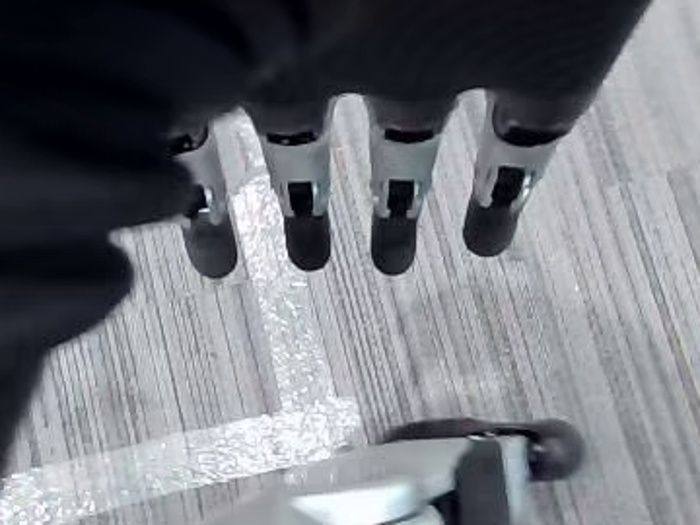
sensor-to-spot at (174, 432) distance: 58.9 centimetres.
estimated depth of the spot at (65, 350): 60.2 centimetres.
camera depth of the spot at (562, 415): 60.0 centimetres.
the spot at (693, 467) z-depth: 60.1 centimetres.
